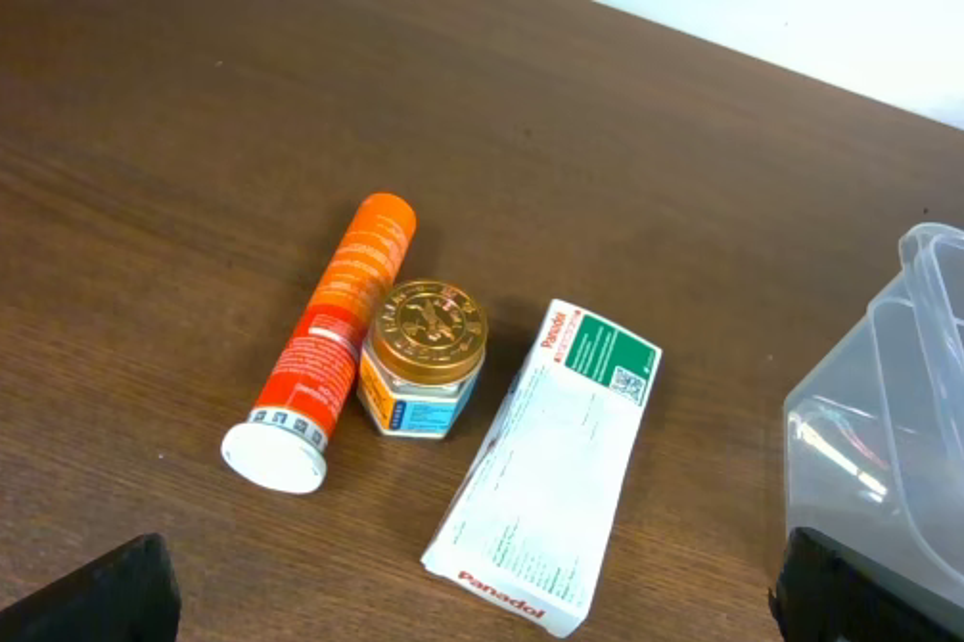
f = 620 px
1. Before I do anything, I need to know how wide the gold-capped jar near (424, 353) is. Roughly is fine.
Best guess: 4 cm.
